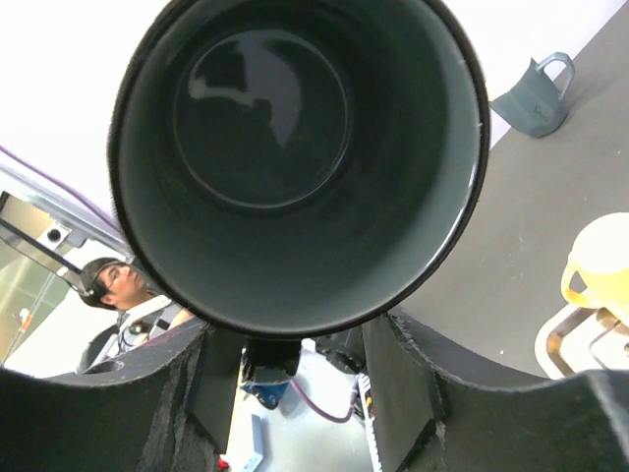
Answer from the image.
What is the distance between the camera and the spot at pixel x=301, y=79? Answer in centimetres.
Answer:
13.6 cm
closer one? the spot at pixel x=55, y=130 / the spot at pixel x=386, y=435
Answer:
the spot at pixel x=386, y=435
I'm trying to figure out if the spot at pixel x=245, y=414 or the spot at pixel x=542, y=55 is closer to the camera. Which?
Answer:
the spot at pixel x=542, y=55
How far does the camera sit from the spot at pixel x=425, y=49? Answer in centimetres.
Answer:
9.8 cm
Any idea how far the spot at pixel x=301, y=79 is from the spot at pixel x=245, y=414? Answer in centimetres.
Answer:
91.6 cm
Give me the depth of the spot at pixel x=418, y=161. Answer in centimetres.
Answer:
11.8 cm
